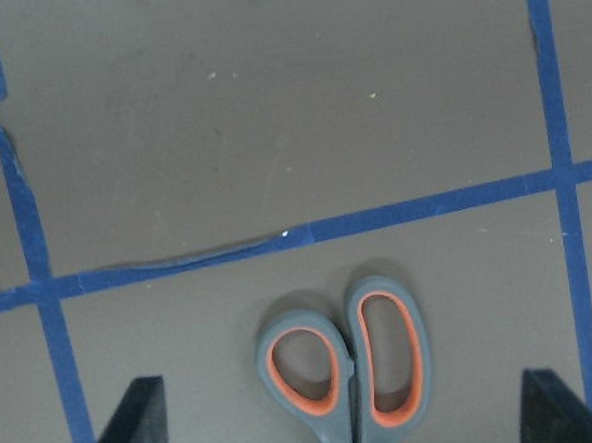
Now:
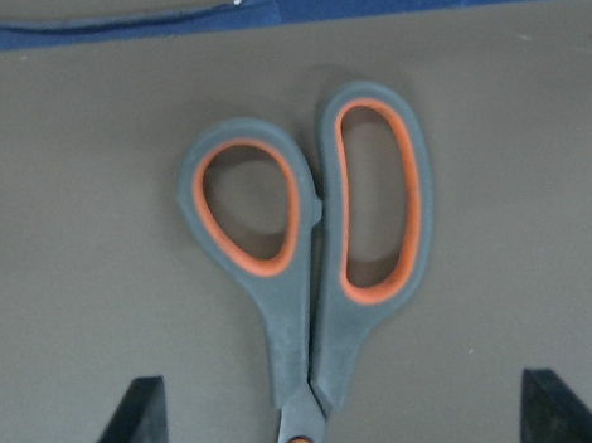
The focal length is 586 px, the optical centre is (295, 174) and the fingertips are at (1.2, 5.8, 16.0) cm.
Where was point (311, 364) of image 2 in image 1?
out of view
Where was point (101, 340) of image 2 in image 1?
out of view
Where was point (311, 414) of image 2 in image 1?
out of view
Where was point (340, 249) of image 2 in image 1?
[369, 391]
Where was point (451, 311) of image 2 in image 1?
[452, 421]
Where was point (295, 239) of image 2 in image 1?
[337, 389]
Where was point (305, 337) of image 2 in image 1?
out of view
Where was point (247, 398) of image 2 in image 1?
out of view
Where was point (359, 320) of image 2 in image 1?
[386, 438]
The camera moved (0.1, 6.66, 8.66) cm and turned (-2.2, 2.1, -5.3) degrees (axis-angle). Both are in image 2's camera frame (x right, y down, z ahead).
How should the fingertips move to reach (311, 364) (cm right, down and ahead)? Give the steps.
Match in image 1: out of view, so can't triangulate
Depth ≈ 18.5 cm
Right of the camera = (x − centre x) × depth ÷ focal length = (311 − 295) × 18.5 ÷ 586 = 0.5 cm
Down from the camera = (y − centre y) × depth ÷ focal length = (364 − 174) × 18.5 ÷ 586 = 6.0 cm
Offset = (right, down, depth) − fingertips = (0.5, 6.0, 18.5) − (1.2, 5.8, 16.0) = (-0.7, 0.2, 2.5) cm
Would closing now pinch that exact spot? no
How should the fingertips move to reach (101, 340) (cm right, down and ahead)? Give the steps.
Match in image 1: out of view, so can't triangulate
Depth ≈ 18.4 cm
Right of the camera = (x − centre x) × depth ÷ focal length = (101 − 295) × 18.4 ÷ 586 = -6.1 cm
Down from the camera = (y − centre y) × depth ÷ focal length = (340 − 174) × 18.4 ÷ 586 = 5.2 cm
Offset = (right, down, depth) − fingertips = (-6.1, 5.2, 18.4) − (1.2, 5.8, 16.0) = (-7.3, -0.6, 2.4) cm
Would closing now pinch that exact spot? no
